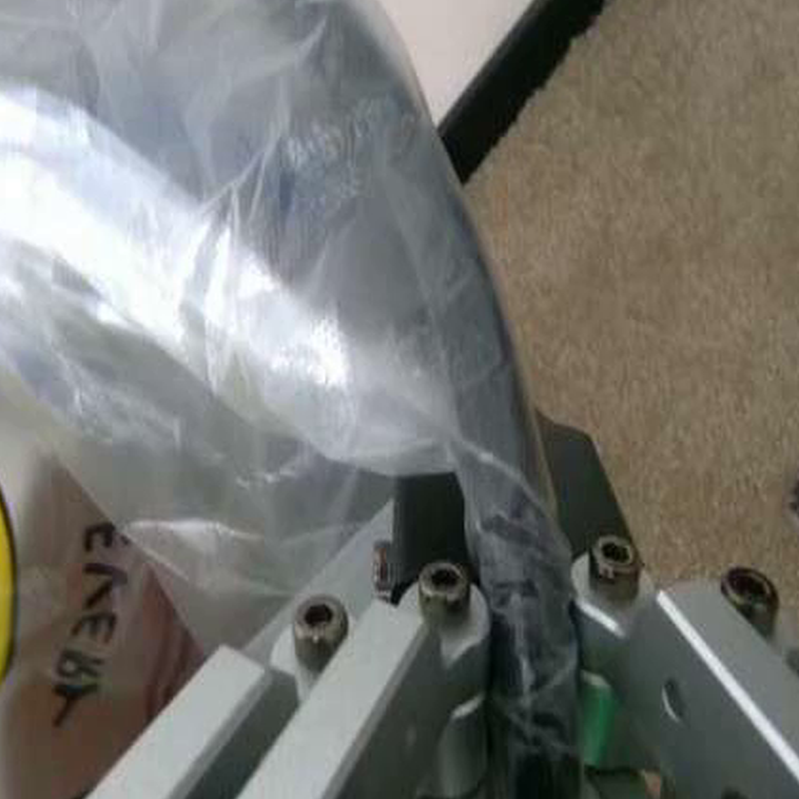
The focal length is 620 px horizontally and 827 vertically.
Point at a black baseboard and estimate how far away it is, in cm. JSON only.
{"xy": [565, 6], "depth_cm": 47.9}
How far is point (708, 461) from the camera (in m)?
0.360
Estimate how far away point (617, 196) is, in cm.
44.3
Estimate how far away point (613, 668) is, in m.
0.088
